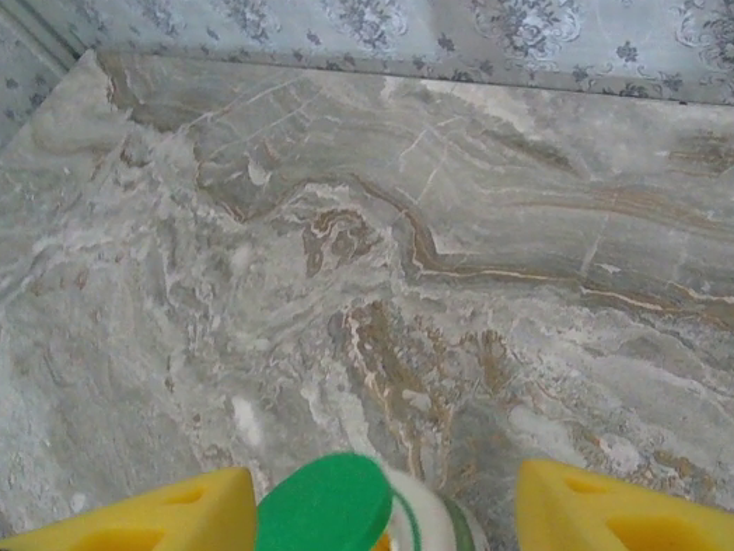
Estimate the true distance between the green cap located at (324,522) and the spot at pixel (589,63). Answer in centimeters. A rough figure will do. Don't use digits.
Thirty centimetres
Estimate the true distance between the spot at pixel (387,111) and the spot at pixel (710,52). Answer in centimeters. A rough figure will do. Don't use digits.
Nineteen centimetres
Estimate the true distance between the spot at pixel (279,100) and the spot at pixel (723,59). Answer in centimeters. A rough figure will do. Don't use digits.
Thirty centimetres
Estimate the true distance between the spot at pixel (325,457) and the spot at pixel (584,136). Answer in centimeters. A rough figure will do. Don't use digits.
Twenty-four centimetres
Does the spot at pixel (325,457) lie beyond 28 centimetres of the camera?
No
The green cap located at (324,522) or the spot at pixel (710,52): which one is farther away from the camera?
The spot at pixel (710,52)
Can you tell how far the spot at pixel (584,136) is from the camera, in centimeters? A rough figure will do. Don't use digits.
Thirty-one centimetres
